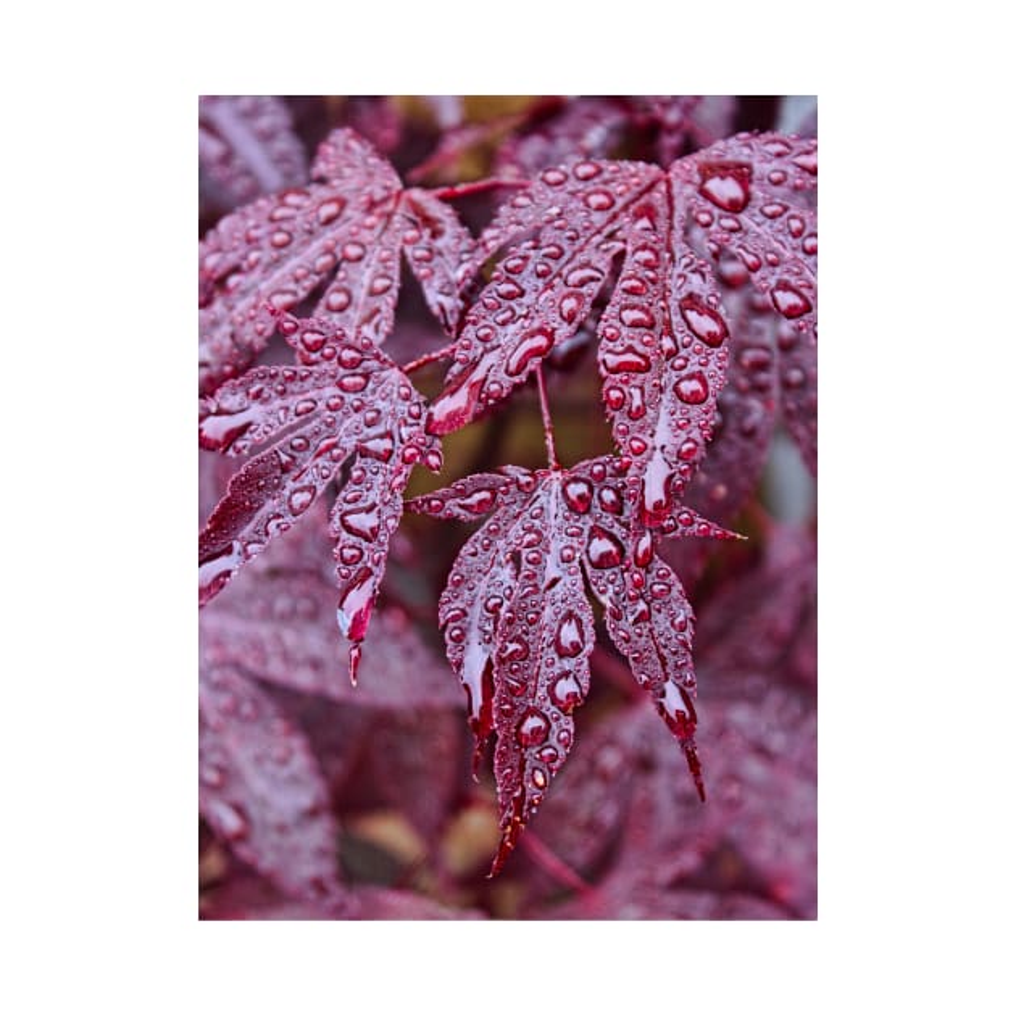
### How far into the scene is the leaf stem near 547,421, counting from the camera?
Looking through the camera, the leaf stem near 547,421 is about 8.3 inches away.

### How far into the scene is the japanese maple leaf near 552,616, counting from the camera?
Looking through the camera, the japanese maple leaf near 552,616 is about 7.9 inches away.

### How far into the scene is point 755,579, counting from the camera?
Looking through the camera, point 755,579 is about 8.7 inches away.

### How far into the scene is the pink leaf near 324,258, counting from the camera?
Looking through the camera, the pink leaf near 324,258 is about 8.3 inches away.

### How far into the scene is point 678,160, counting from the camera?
Looking through the camera, point 678,160 is about 8.4 inches away.

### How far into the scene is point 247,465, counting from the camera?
Looking through the camera, point 247,465 is about 8.0 inches away.

